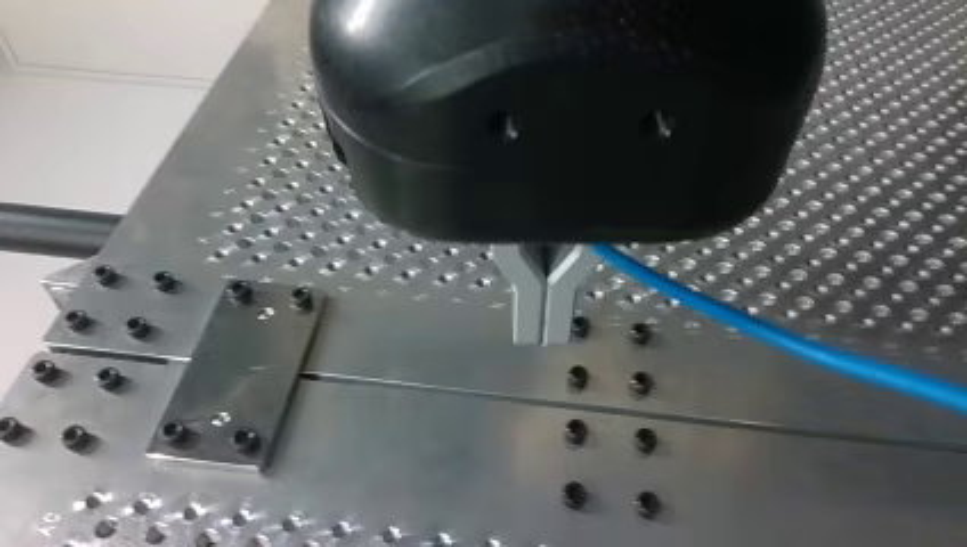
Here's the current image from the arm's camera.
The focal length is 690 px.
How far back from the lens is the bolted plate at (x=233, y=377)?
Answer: 0.316 m
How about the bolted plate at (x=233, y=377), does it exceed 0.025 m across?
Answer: yes
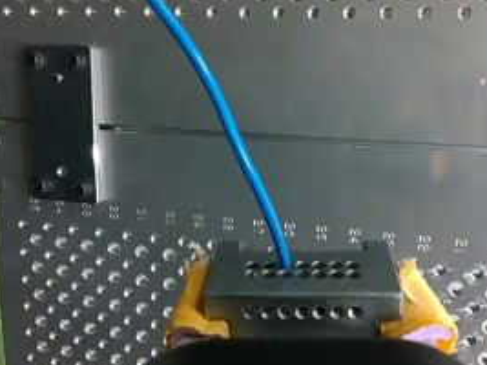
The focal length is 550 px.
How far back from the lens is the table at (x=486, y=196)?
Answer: 0.301 m
